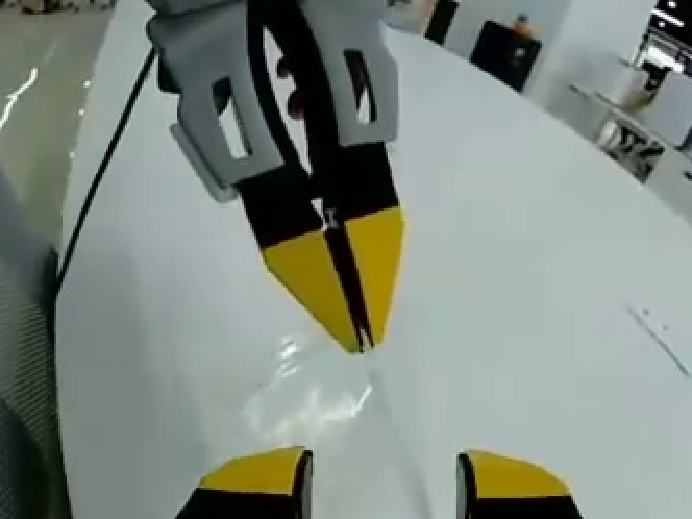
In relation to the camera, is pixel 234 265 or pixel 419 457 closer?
pixel 419 457

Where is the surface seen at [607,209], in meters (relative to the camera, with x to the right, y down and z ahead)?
(0.485, -0.090, 0.720)

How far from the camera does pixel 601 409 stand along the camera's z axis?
33.2cm

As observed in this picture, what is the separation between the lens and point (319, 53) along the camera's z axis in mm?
140

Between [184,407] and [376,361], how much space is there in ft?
0.46

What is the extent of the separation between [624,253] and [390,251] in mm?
607

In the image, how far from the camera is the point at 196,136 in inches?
5.44

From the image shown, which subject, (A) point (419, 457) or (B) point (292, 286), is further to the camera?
(A) point (419, 457)

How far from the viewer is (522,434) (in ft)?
0.97

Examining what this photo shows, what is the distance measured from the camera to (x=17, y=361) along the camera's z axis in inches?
8.70

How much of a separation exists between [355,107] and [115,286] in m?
0.24

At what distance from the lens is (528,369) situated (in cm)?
35.1

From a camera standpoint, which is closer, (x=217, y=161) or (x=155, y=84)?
(x=217, y=161)

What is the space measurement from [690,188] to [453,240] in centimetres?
213.6

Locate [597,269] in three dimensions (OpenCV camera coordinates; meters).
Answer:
(0.333, 0.017, 0.524)

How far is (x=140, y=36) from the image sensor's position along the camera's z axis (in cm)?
73.6

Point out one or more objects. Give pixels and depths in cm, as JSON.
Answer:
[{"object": "bag", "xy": [307, 384], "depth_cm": 28.7}, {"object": "table", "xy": [588, 394], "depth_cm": 34.3}]

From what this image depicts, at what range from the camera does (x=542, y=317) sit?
41.3 centimetres
